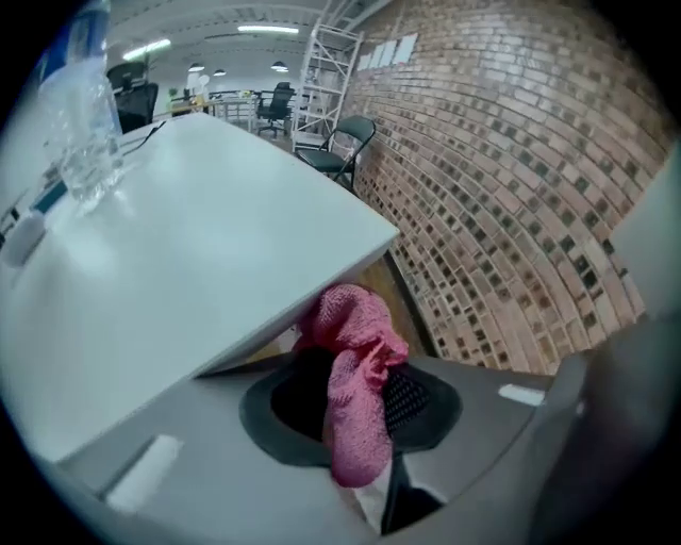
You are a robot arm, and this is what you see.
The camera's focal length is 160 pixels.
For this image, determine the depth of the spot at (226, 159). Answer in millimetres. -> 109
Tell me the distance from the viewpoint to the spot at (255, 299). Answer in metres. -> 0.068
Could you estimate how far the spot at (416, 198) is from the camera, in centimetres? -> 90.0
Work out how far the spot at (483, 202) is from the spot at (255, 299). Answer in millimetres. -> 846
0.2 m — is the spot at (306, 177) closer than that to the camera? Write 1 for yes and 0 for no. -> 1
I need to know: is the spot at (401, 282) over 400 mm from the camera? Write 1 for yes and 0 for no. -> 1
